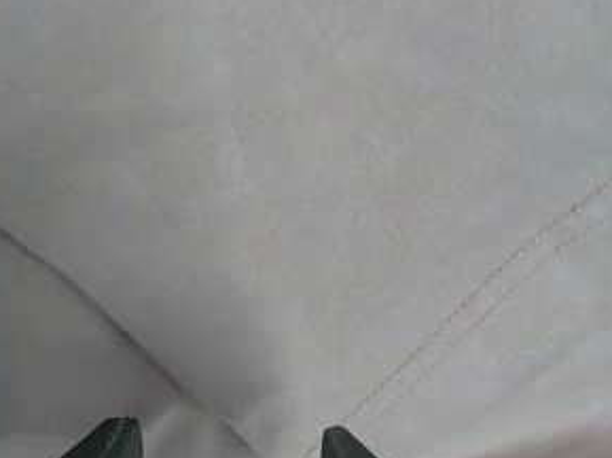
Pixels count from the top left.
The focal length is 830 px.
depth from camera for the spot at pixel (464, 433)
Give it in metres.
Somewhere near 0.206 m.

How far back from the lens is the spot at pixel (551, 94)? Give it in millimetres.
The spot at pixel (551, 94) sits about 161 mm away.

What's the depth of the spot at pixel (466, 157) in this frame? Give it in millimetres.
The spot at pixel (466, 157) sits about 160 mm away.

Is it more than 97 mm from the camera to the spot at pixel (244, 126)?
yes

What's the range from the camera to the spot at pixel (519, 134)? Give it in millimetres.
163 mm or so.

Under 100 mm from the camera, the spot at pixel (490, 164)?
no

